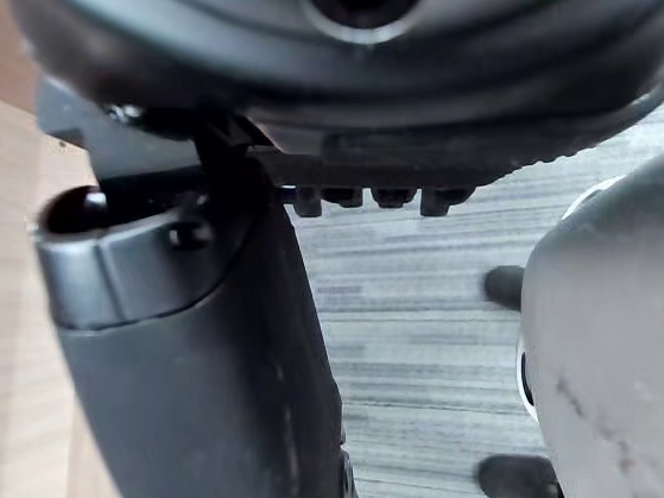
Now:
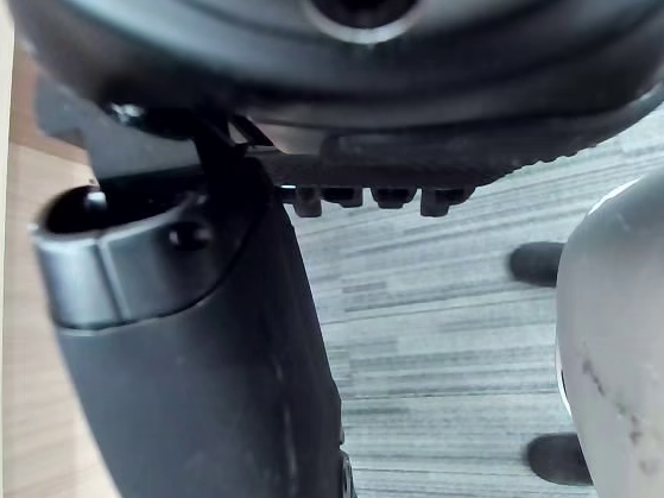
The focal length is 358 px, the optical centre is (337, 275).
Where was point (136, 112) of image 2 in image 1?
on the gripper
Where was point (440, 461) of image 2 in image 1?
[392, 472]
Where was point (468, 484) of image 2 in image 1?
[418, 497]
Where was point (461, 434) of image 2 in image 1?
[417, 446]
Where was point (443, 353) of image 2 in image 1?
[409, 364]
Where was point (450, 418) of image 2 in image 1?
[408, 430]
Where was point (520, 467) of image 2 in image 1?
[470, 485]
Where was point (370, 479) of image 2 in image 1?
hidden
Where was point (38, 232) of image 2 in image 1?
on the gripper
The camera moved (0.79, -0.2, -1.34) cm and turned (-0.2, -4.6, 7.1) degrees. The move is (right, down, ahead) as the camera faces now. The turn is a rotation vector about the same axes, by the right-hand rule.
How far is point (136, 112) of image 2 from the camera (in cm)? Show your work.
Same point in image 1: it moves with the camera, so can't triangulate
Estimated depth: about 5.1 cm
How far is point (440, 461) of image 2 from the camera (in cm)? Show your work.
Same point in image 1: (392, 472)
Lens distortion: small
Corrected for the turn = (392, 472) rotated by (0.2, 4.6, -7.1) degrees = (446, 464)
Parallax in x = 446 - 440 = 6 px, too small to triangulate
Estimated depth: about 63.1 cm
